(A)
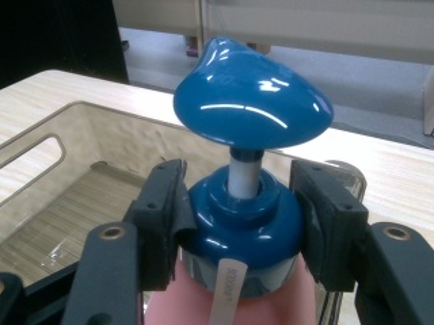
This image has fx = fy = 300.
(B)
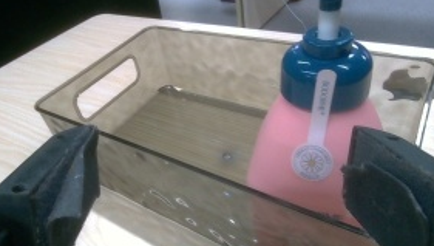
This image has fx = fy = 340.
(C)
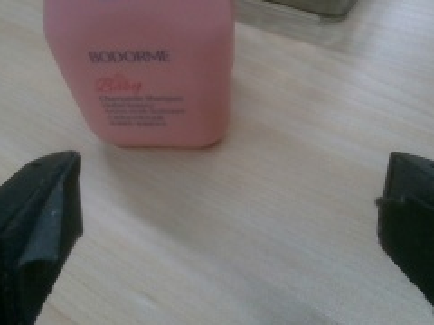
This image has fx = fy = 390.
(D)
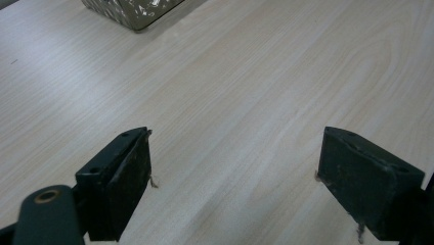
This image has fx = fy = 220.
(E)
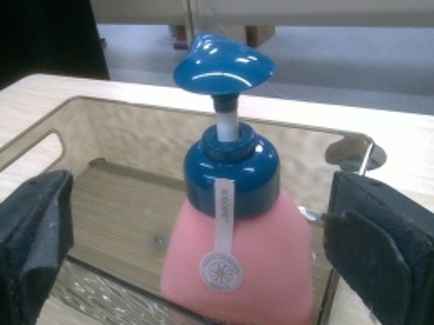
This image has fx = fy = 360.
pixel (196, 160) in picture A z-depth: 0.260m
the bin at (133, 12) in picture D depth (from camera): 0.237m
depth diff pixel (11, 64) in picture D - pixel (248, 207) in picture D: 0.142m
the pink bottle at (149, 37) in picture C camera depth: 0.128m
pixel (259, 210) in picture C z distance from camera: 0.170m
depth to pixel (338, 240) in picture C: 0.161m
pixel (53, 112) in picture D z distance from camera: 0.205m
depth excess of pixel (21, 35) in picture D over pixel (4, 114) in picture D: 0.094m
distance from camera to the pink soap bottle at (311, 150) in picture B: 0.152m
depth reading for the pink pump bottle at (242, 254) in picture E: 0.143m
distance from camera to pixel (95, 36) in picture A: 1.154m
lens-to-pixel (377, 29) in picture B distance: 1.736m
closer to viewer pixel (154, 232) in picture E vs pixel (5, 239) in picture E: pixel (5, 239) in picture E
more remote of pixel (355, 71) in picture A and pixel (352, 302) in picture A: pixel (355, 71) in picture A
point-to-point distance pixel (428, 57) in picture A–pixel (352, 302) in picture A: 1.386m
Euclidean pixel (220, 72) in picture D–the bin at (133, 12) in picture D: 0.127m
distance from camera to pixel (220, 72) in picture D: 0.194m
